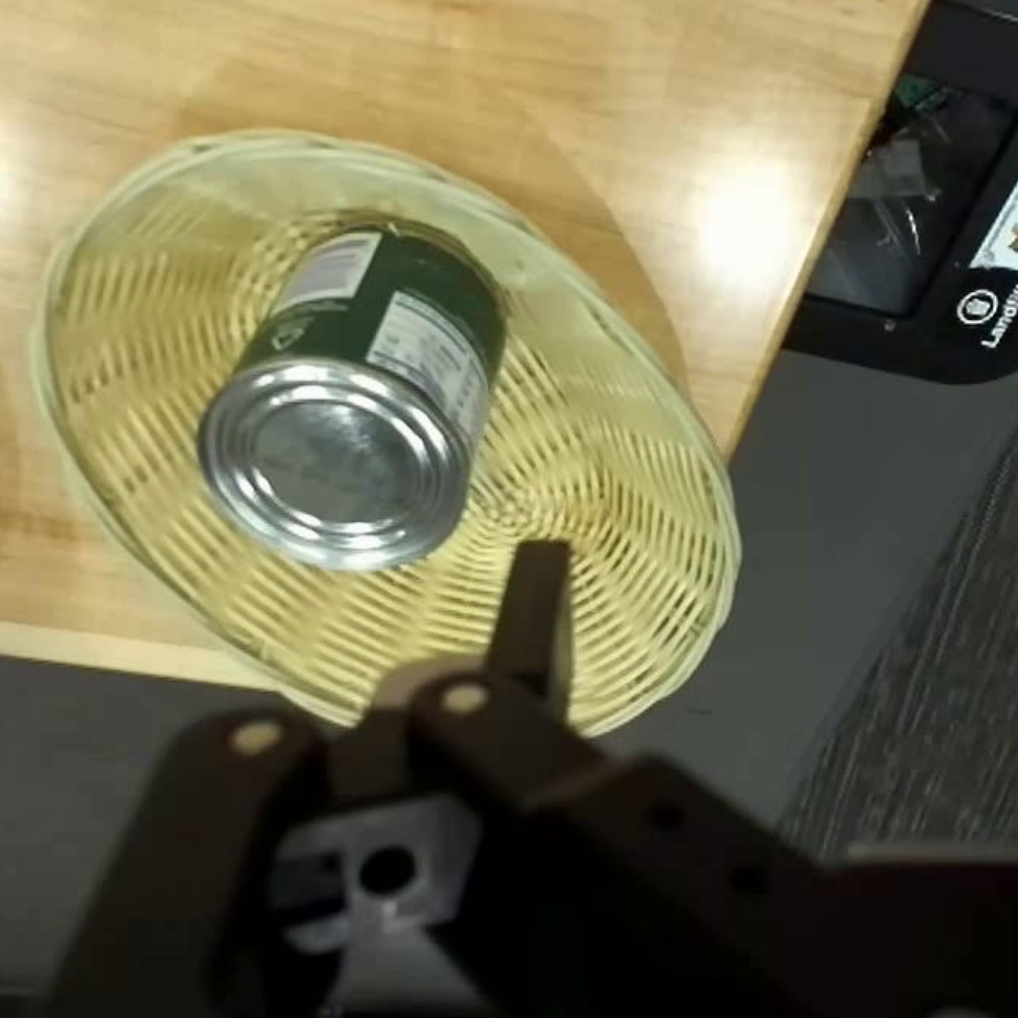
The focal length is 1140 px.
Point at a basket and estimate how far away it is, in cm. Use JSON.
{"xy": [602, 476], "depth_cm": 39.8}
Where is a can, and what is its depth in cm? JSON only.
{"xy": [339, 429], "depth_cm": 27.4}
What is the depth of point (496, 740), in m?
0.107
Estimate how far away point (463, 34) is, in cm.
31.3
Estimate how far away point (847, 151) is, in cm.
34.5
